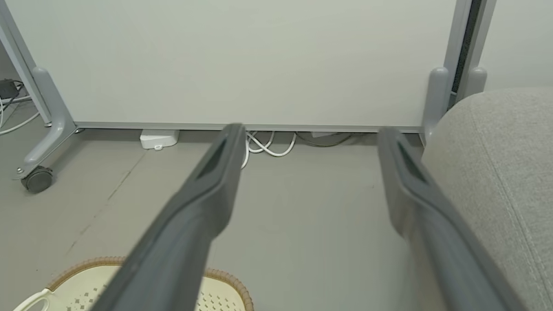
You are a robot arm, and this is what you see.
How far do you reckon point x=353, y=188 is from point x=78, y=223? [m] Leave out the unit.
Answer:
0.601
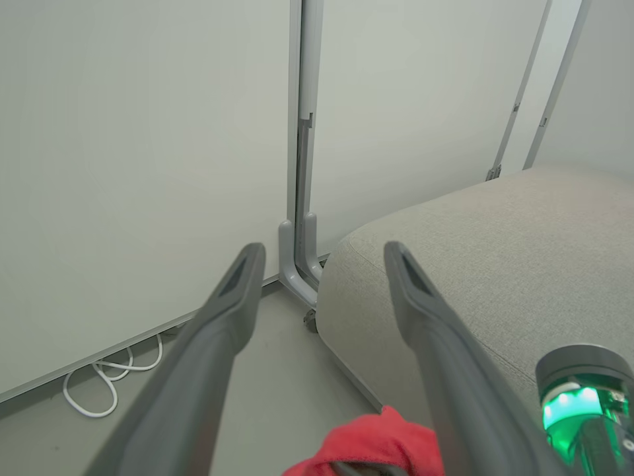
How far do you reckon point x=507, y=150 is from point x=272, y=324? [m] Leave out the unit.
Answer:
1.245
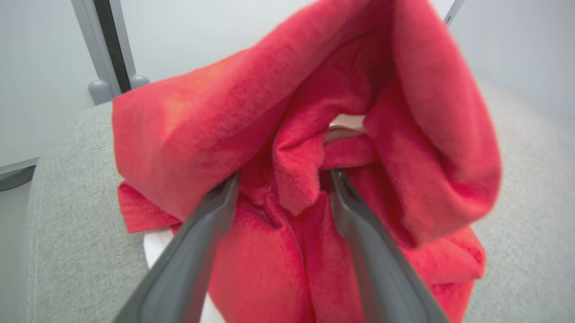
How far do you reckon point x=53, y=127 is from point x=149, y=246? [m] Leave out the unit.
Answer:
0.538
